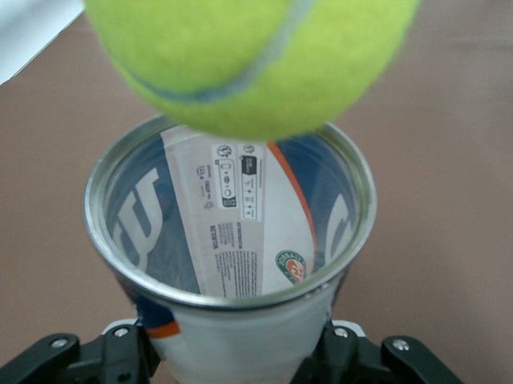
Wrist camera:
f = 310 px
How would you describe where the can is, relative to the fingers, on all three gripper axes? [centimetres]
0.5 to the left / 3.8 up / 0.5 forward
what's the in-plane offset to the yellow tennis ball from the tool tip's line
[centimetres]
1.2 to the right / 9.8 up
